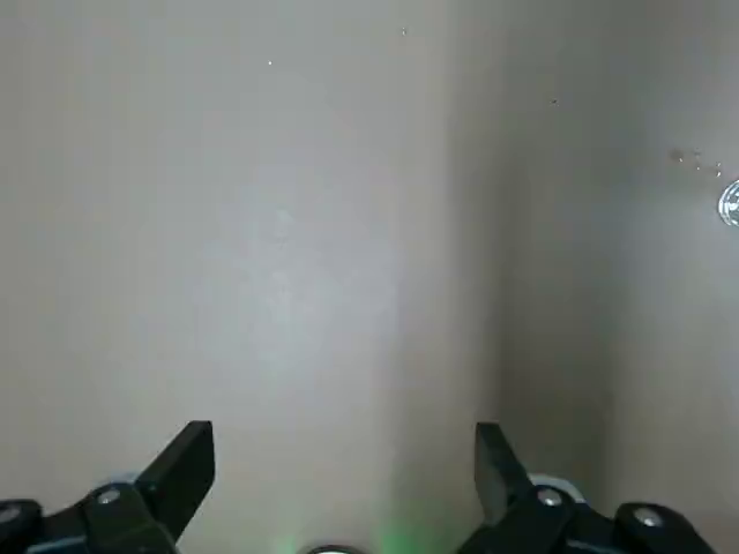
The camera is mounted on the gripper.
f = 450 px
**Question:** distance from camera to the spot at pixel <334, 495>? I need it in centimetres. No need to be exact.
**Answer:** Estimated at 66 cm.

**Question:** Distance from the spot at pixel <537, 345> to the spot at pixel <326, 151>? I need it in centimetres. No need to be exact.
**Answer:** Just about 37 cm.

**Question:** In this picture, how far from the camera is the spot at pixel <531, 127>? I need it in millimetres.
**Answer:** About 526 mm from the camera.

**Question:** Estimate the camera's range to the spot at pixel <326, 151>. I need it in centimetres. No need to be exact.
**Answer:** The spot at pixel <326, 151> sits about 54 cm away.

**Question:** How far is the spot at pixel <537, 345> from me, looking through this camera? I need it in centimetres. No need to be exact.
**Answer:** It's 59 cm away.

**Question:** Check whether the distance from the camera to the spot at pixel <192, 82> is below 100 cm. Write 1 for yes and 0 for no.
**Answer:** 1

